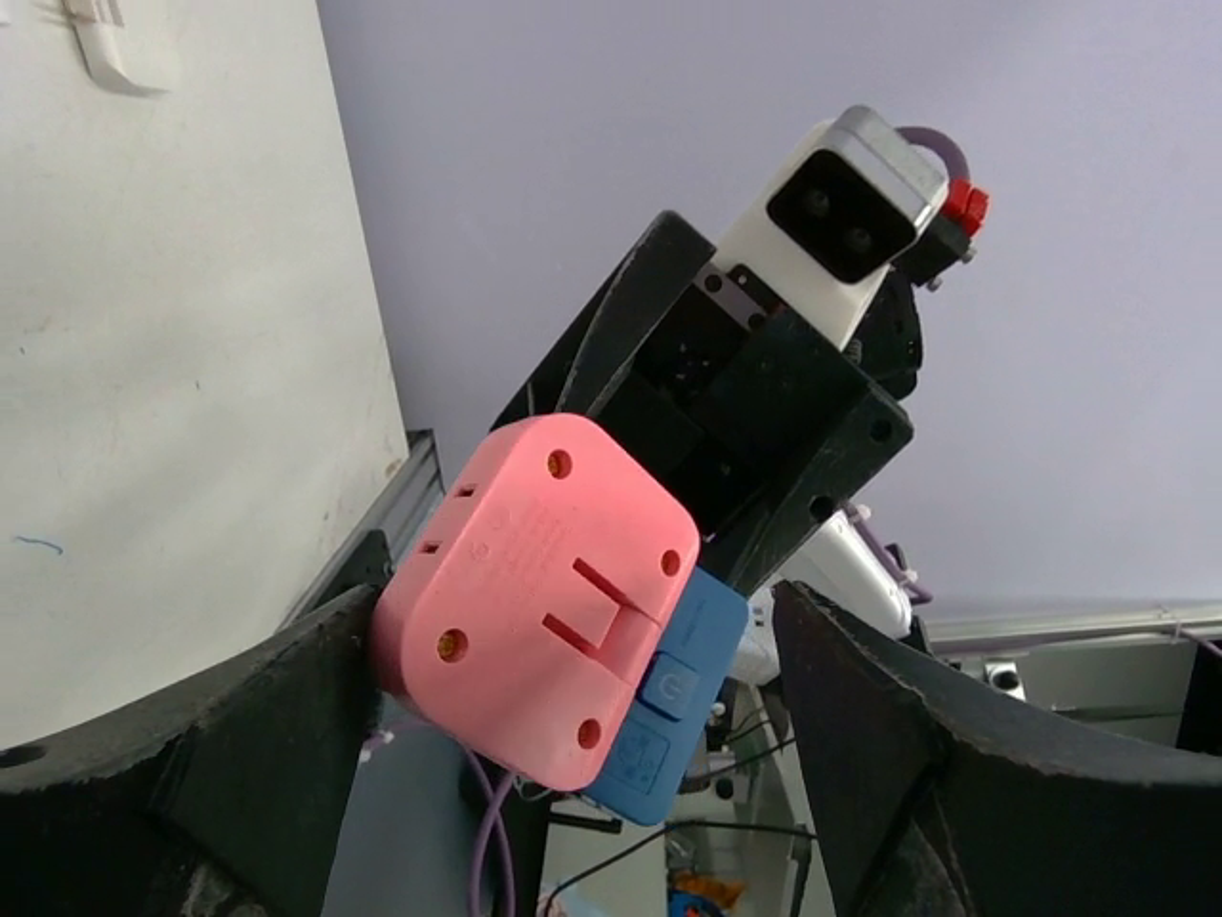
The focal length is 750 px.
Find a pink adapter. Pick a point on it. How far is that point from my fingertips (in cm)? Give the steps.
Where the fingertips would meet: pixel (581, 587), depth ≈ 14.8 cm
Pink adapter: pixel (524, 616), depth ≈ 14.0 cm
Ahead = object depth − fingertip depth = 14.0 − 14.8 = -0.8 cm
Right of the fingertips ≈ -1.0 cm
Down from the fingertips ≈ 0.4 cm
Straight-line distance = √(ahead² + right² + down²) = √((-0.8)² + (-1.0)² + 0.4²) = 1.3 cm
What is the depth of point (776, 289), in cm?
25.8
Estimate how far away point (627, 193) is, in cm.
71.7
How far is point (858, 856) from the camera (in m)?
0.097
